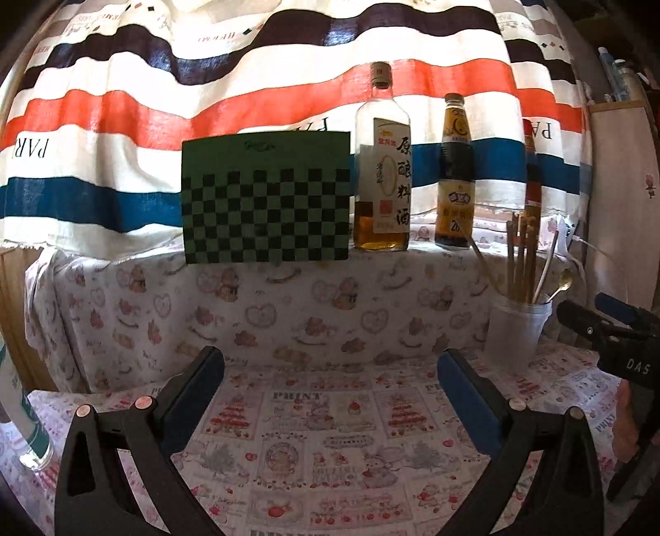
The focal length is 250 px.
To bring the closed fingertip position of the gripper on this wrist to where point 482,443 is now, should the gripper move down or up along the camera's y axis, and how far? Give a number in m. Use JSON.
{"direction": "down", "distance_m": 0.020}

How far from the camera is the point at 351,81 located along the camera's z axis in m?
0.281

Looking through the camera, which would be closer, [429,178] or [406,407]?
[406,407]

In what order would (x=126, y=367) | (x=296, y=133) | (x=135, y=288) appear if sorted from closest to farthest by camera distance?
(x=296, y=133) < (x=135, y=288) < (x=126, y=367)

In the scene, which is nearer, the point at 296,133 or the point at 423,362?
the point at 296,133

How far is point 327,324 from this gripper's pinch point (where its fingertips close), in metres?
0.159

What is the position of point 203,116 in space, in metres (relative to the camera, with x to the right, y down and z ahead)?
(-0.173, -0.219, 0.268)

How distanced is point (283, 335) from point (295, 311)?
35 millimetres

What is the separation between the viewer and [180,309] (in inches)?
10.38

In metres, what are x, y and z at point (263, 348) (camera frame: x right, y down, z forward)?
(-0.078, 0.087, 0.290)

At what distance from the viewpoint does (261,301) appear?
0.271 m

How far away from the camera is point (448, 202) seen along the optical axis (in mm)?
323

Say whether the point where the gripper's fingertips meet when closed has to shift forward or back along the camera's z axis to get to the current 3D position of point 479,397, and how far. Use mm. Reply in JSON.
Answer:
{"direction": "back", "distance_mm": 64}

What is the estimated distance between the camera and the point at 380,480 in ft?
0.482

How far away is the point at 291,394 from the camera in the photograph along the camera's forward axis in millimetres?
257

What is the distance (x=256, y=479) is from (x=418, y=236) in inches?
15.52

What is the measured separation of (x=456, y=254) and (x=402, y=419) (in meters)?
0.213

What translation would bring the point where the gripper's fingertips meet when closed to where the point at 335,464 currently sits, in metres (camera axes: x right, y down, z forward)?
(0.006, 0.120, 0.036)

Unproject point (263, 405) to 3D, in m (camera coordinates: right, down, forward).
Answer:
(-0.069, 0.137, 0.237)

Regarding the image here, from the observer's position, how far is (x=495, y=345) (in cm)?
28.1

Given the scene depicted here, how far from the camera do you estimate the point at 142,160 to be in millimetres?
242

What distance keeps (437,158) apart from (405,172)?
98 millimetres

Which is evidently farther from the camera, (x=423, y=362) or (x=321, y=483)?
(x=423, y=362)

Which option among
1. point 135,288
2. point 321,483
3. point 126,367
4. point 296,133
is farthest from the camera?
point 126,367

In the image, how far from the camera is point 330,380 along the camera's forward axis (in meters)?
0.284

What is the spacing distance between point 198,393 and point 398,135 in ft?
1.014

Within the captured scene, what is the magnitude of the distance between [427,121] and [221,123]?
0.293 m
